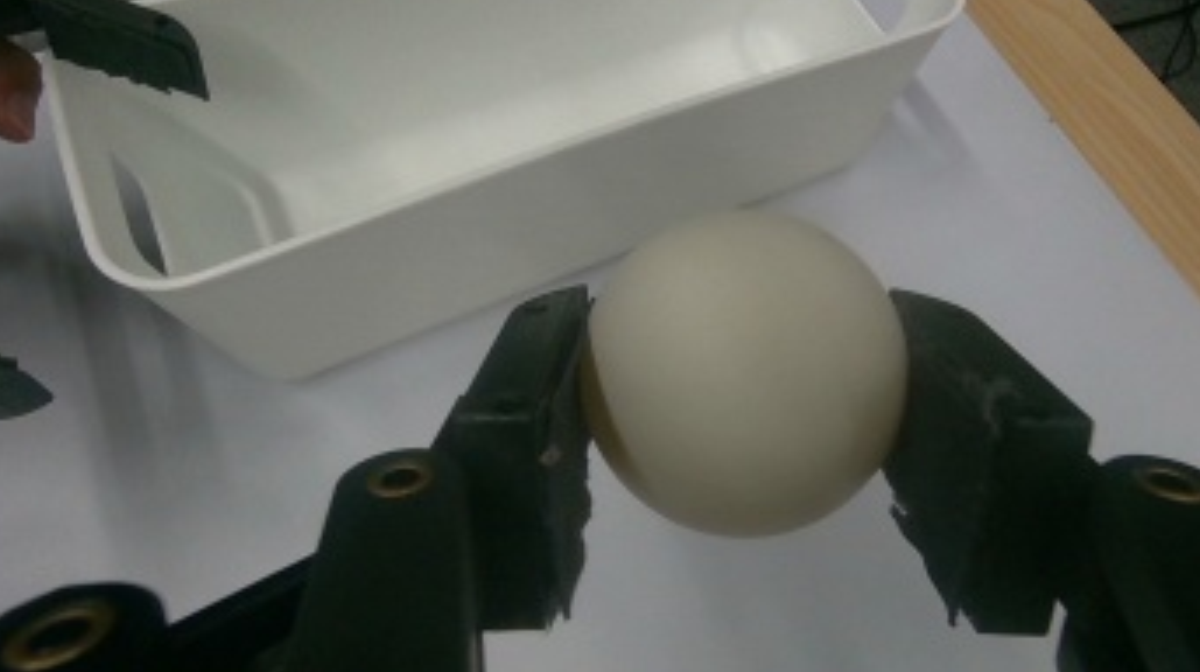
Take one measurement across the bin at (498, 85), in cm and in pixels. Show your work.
Physical span ≈ 26.8 cm
Edge pixels: (79, 221), (961, 14)
Span in the image = √((961 − 79)² + (221 − 14)²) = 906 px
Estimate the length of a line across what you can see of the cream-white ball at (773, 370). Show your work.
Physical span ≈ 3.6 cm
Edge pixels: (598, 391), (908, 355)
Span in the image = √((908 − 598)² + (391 − 355)²) = 312 px
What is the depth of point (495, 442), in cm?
7.3
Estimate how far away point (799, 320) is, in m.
0.08
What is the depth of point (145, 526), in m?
0.25
